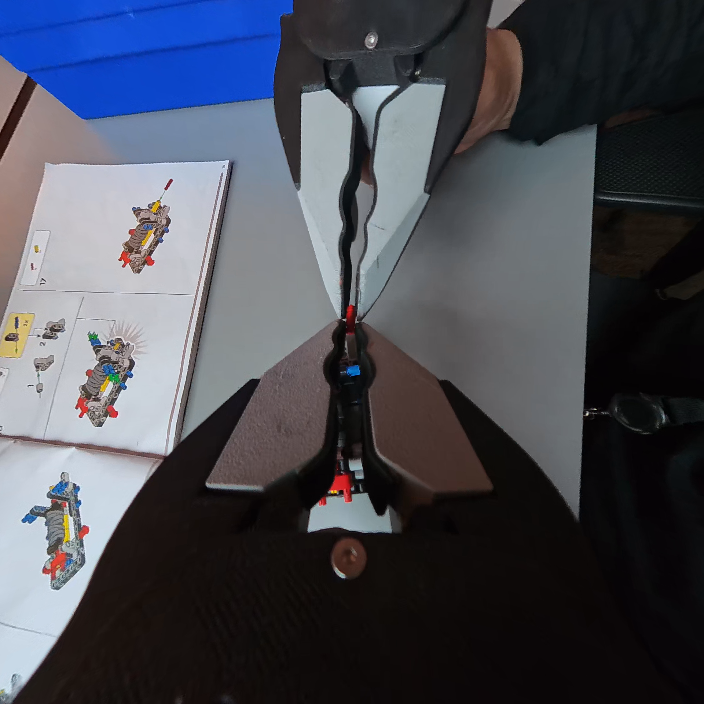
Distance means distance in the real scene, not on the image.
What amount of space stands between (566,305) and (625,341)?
12.1 cm

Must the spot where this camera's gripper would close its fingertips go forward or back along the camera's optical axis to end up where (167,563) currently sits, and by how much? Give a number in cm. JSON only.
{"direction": "back", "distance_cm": 10.0}

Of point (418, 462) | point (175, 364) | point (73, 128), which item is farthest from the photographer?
point (73, 128)

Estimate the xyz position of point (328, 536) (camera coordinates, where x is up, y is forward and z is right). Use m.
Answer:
(-0.033, 0.053, -0.004)

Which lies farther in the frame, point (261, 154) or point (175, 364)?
point (261, 154)

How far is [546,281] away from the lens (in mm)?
215

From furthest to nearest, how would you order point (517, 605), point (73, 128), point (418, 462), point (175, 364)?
point (73, 128) → point (175, 364) → point (418, 462) → point (517, 605)

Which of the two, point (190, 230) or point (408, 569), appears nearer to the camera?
point (408, 569)

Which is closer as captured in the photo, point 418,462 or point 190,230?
point 418,462

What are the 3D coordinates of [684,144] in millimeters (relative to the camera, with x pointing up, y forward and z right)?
(164, 234, 264)

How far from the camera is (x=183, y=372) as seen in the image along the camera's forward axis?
23.4 centimetres

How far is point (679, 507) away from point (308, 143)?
28.6cm

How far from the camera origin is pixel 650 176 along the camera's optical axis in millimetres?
235

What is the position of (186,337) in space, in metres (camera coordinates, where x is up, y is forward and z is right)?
(0.012, 0.240, -0.134)

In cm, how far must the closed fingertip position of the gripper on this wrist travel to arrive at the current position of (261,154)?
22.5

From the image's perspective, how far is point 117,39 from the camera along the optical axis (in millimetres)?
238

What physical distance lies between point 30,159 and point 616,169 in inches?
22.31

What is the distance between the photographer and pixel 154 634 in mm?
42

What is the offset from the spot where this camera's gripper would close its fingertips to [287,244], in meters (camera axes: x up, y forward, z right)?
(0.076, 0.099, -0.055)

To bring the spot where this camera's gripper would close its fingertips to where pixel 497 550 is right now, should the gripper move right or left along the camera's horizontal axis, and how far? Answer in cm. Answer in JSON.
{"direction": "right", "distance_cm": 2.7}

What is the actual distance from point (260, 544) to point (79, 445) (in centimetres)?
27.2

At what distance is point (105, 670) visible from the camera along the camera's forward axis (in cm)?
3.9

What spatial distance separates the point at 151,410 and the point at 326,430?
216mm

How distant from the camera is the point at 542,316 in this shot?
21.1 cm

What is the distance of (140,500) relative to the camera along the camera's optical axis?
6.2 centimetres

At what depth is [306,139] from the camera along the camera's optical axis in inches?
5.35

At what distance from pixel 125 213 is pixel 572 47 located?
0.369 m
